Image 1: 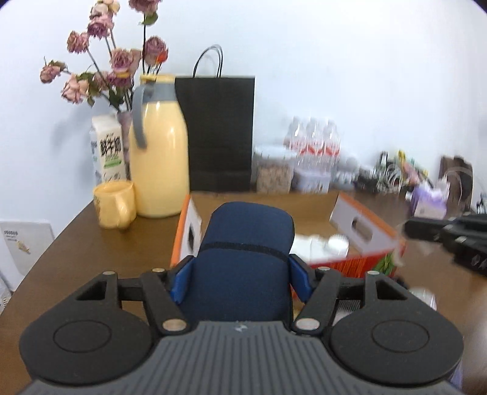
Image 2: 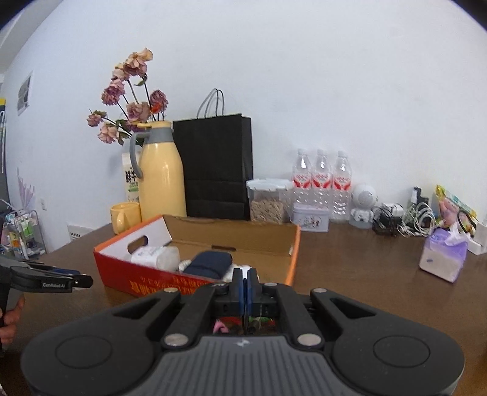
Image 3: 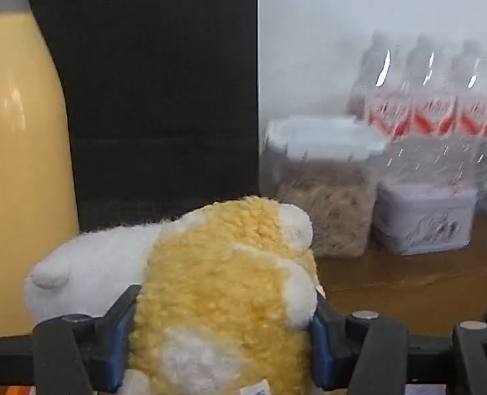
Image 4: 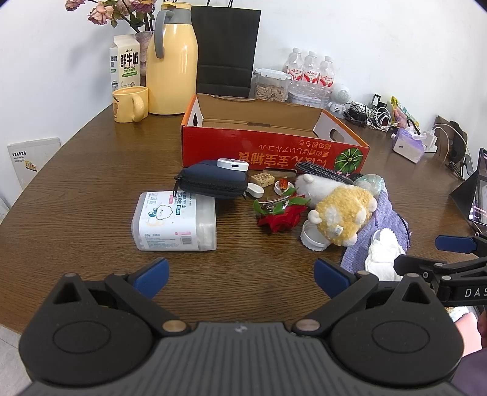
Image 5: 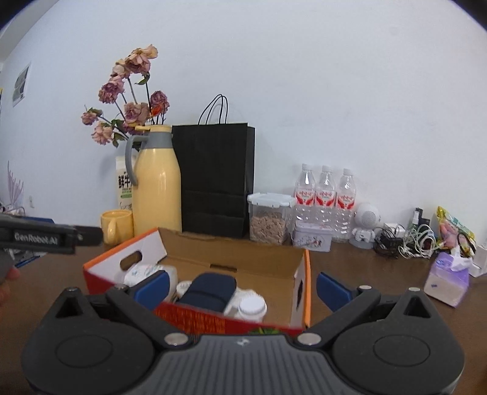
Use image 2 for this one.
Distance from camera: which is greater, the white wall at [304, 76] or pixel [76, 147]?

pixel [76, 147]

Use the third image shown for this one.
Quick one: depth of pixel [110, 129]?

46.6 centimetres

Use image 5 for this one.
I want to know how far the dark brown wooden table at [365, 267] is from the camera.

49.2 centimetres

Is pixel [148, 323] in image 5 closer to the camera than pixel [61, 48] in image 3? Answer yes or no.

yes

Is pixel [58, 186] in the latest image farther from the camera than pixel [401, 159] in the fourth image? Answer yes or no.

yes

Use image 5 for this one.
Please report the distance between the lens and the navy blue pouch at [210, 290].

32.7 centimetres

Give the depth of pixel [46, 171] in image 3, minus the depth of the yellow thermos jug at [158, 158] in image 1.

-8.8 centimetres

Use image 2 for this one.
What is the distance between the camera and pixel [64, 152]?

100.4 centimetres

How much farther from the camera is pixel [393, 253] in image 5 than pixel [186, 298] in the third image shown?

43.8 centimetres

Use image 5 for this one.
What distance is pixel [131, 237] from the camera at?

57.5 centimetres

